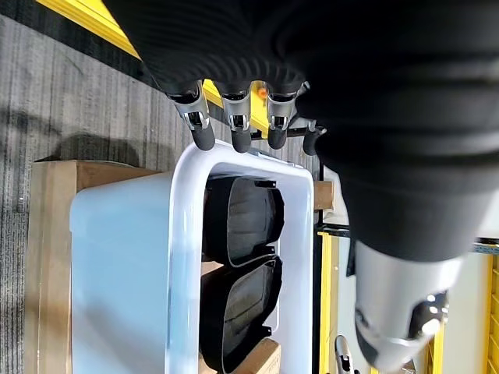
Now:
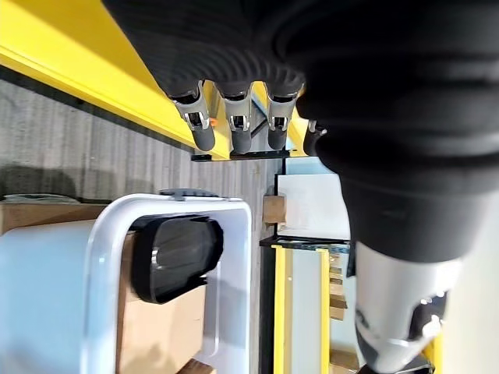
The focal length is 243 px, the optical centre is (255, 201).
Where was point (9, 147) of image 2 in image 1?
[79, 115]
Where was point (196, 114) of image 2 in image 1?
on the gripper
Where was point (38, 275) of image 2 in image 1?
[116, 227]
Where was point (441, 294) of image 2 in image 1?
on the gripper
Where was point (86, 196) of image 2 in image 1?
[149, 167]
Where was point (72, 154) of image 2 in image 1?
[134, 125]
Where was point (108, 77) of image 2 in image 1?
hidden
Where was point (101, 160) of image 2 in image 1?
[160, 134]
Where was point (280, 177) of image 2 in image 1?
hidden
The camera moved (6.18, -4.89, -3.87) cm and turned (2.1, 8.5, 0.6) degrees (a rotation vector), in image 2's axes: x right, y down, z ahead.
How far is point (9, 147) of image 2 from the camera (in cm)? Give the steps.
In image 1: (79, 115)
Lens distortion: small
Without the rotation = (79, 115) rotated by (-2.1, -8.5, -0.6) degrees = (19, 117)
Parallax in y = 117 − 147 = -30 px
Pixels from centre = 117 − 201 = -84 px
Depth = (focal length × move down − pixels from centre × move ahead) ÷ parallax = (243 × (-4.89) − (-84) × (-3.87)) ÷ (-30) = (-1188.27 − 325.08) ÷ (-30) = -1513.35 ÷ (-30) = 50.4 cm
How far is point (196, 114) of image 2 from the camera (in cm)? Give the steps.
In image 1: it moves with the camera, so can't triangulate
Depth by eye ≈ 14.1 cm
